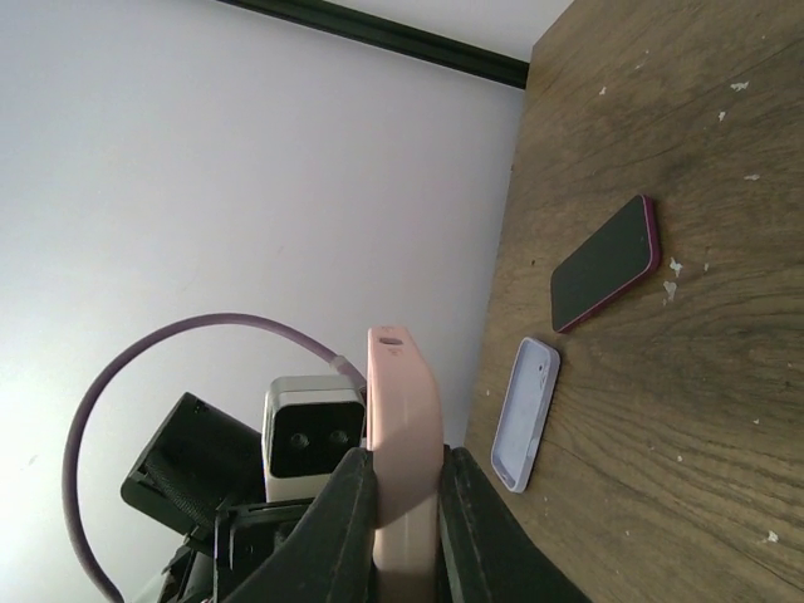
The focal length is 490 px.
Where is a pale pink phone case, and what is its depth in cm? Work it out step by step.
Position in the image: (406, 423)
Edge pixels: (373, 464), (441, 464)
Span in the image = 441 - 373 = 68 px
Physical span ≈ 1.1 cm
Depth = focal length × physical span / span in the image = 490 × 1.1 / 68 = 7.9 cm
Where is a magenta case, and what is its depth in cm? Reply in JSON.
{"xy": [648, 204], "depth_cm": 37.9}
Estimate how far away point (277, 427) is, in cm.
21.4
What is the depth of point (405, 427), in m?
0.083
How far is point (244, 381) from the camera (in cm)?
68.5
